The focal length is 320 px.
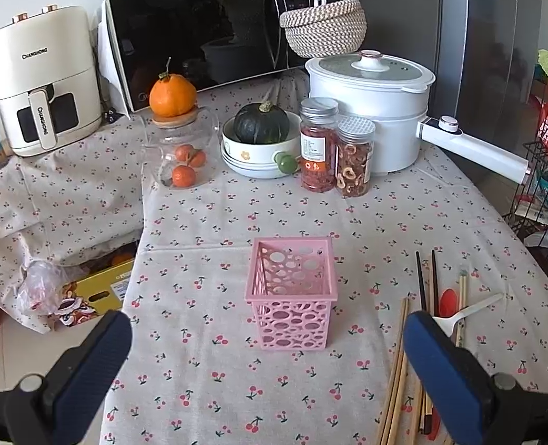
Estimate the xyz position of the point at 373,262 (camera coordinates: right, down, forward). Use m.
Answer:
(0.134, 0.054, 0.417)

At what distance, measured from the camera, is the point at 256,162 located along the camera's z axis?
0.53 m

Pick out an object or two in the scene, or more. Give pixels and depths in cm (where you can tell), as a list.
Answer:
- pink perforated holder (292, 295)
- white plastic spoon (467, 312): 31.9 cm

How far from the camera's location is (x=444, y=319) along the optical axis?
0.32m

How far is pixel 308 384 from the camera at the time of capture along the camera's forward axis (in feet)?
0.97

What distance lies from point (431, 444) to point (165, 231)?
1.476 ft

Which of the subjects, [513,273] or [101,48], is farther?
[101,48]

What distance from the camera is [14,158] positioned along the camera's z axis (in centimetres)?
51.6

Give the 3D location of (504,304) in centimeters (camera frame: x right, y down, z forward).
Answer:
(30.1, 10.7, 33.4)

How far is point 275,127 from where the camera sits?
54.2 centimetres

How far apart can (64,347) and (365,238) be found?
0.74m

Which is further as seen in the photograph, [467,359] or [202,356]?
[202,356]

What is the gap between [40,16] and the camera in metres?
0.40

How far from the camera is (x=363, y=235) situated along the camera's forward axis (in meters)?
0.46

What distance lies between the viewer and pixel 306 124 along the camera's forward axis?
47.2cm

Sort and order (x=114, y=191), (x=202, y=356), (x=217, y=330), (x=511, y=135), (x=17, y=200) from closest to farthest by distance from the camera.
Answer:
(x=202, y=356) → (x=217, y=330) → (x=17, y=200) → (x=114, y=191) → (x=511, y=135)

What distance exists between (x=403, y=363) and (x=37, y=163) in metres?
0.72

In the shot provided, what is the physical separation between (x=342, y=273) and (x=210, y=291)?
0.553ft
